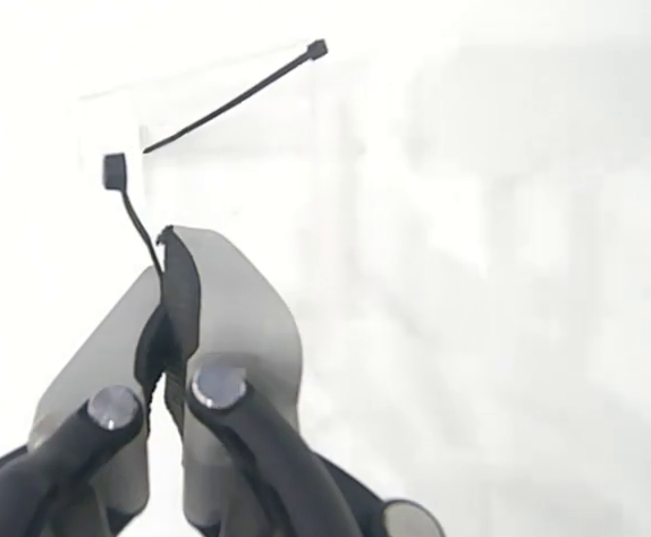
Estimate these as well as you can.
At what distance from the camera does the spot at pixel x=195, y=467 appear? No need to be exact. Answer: roughly 0.09 meters
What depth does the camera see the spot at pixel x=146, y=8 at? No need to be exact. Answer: roughly 0.21 meters
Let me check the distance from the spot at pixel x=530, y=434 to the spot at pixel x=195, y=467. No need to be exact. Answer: roughly 0.13 meters
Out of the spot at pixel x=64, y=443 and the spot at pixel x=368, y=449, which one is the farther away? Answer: the spot at pixel x=368, y=449
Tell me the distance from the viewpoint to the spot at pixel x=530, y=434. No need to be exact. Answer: roughly 0.19 meters
